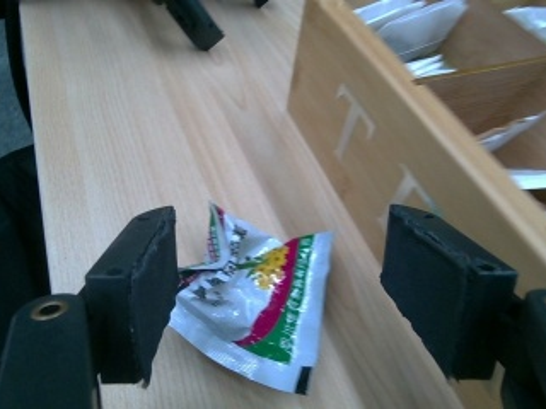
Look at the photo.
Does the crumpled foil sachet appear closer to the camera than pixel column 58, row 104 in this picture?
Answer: Yep
